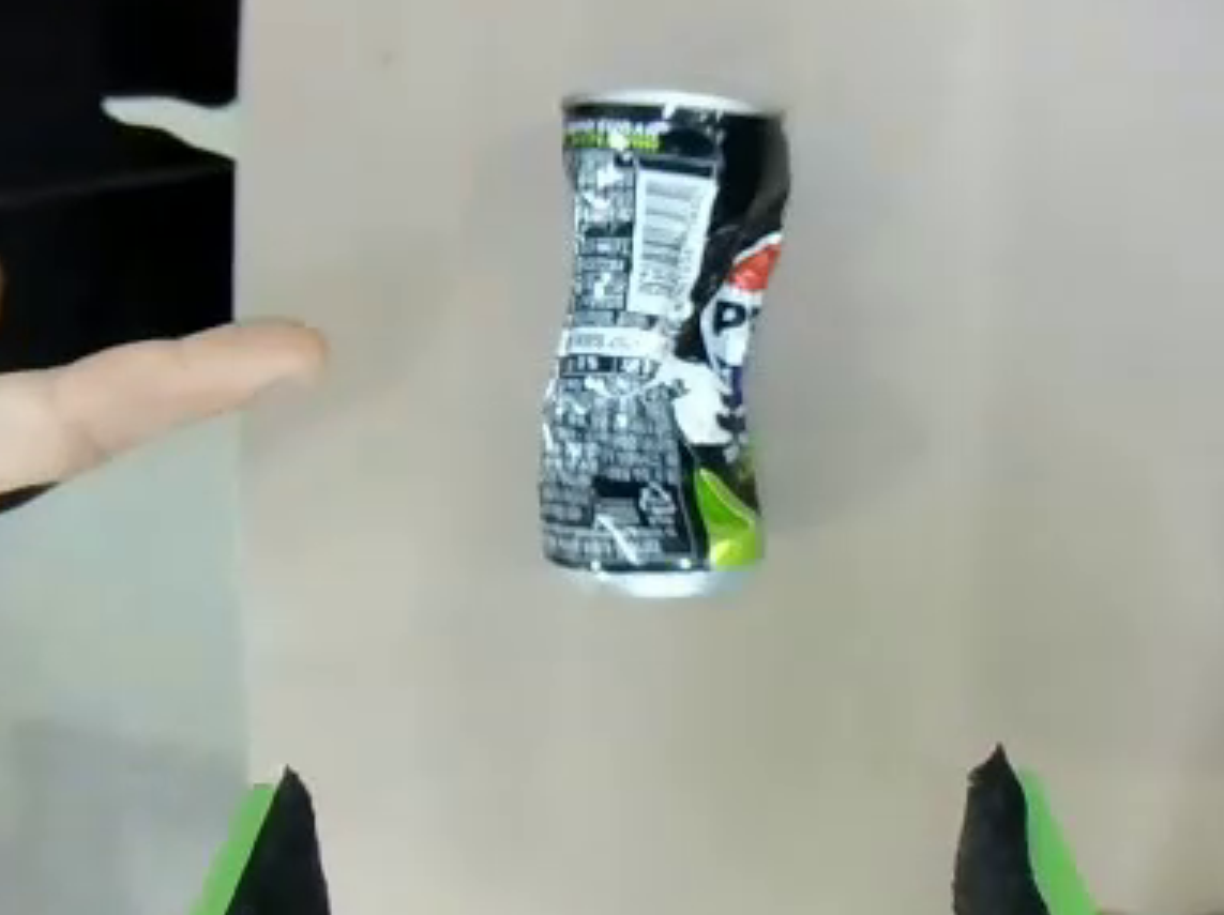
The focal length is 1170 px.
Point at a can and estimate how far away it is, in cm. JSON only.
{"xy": [679, 178], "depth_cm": 23.4}
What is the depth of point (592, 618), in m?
0.31
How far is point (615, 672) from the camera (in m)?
0.31
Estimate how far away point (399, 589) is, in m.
0.32
